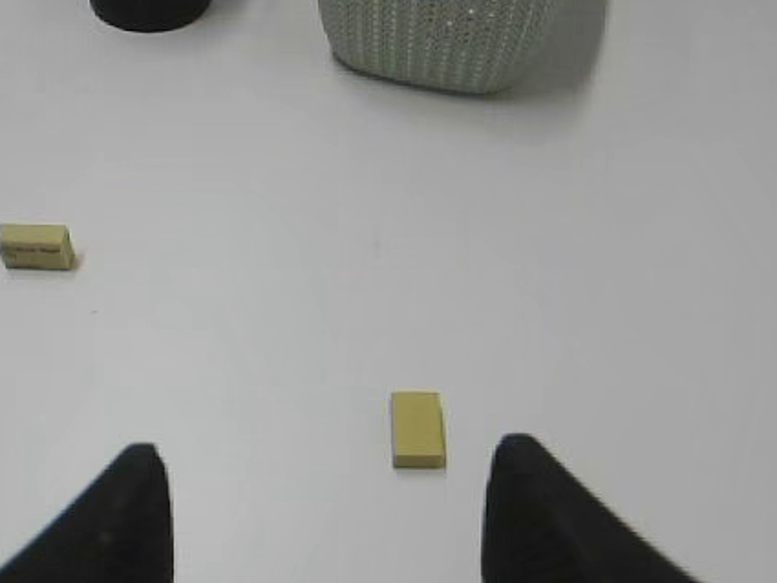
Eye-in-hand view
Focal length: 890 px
Taking its longest dimension, the small yellowish eraser at [417, 419] measures about 0.033 m.
The real width of the small yellowish eraser at [417, 419] is roughly 0.021 m.
From the lens, the small yellowish eraser at [417, 419] is about 0.376 m away.
